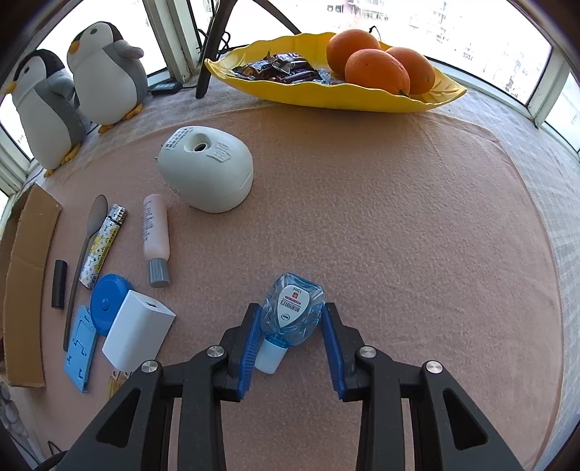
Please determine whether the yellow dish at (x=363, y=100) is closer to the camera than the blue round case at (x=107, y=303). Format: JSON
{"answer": false}
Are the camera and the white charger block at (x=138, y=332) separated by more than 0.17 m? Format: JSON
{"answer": false}
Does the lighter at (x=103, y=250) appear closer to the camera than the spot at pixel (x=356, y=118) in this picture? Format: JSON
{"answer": true}
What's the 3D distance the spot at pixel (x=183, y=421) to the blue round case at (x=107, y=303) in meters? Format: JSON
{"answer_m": 0.134}
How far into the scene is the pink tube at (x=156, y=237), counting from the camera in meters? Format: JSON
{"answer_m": 0.134}
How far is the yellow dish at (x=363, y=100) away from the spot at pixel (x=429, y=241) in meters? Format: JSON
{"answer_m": 0.125}
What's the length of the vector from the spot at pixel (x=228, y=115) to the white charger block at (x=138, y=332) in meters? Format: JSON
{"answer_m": 0.220}
